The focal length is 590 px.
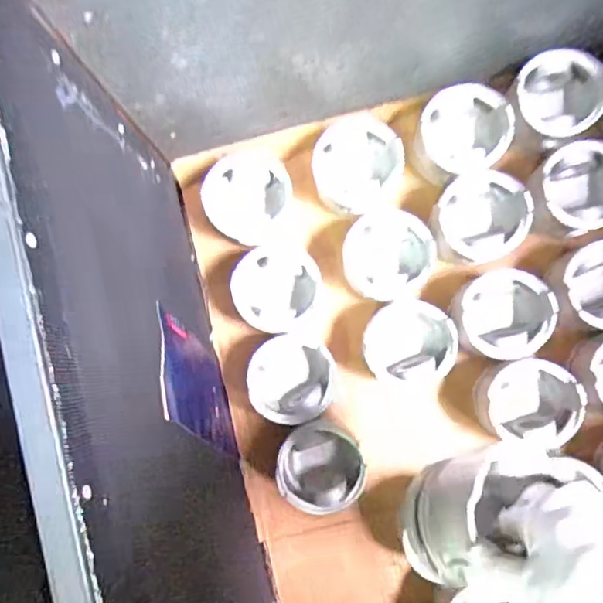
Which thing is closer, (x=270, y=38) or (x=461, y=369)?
(x=270, y=38)

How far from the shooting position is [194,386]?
26.16 inches

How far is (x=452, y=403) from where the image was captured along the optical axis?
0.763 meters

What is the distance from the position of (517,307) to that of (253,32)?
0.439m

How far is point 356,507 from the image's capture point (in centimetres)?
78.5

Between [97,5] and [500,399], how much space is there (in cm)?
56.7

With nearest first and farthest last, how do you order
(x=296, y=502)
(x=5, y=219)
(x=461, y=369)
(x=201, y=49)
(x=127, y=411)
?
(x=5, y=219) < (x=127, y=411) < (x=201, y=49) < (x=296, y=502) < (x=461, y=369)

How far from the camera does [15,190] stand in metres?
0.340

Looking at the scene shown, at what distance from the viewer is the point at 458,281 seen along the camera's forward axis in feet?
2.519

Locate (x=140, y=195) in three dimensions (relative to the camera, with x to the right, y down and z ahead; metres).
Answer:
(-0.168, -0.110, 0.619)

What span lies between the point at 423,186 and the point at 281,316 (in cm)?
25.9

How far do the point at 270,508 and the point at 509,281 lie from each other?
16.32 inches

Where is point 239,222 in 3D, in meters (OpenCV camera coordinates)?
(-0.078, -0.099, 0.739)

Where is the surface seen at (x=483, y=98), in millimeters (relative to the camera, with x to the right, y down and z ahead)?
(218, -243, 710)

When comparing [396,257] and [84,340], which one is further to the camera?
[396,257]

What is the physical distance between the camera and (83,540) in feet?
1.040

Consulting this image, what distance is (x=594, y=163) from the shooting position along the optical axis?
0.725 meters

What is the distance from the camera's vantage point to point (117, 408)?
1.428 feet

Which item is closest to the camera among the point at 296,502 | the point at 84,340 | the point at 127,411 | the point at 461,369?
the point at 84,340

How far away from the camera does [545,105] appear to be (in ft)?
2.435

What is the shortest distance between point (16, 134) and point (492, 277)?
1.750 feet

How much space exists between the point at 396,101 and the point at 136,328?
1.475 ft
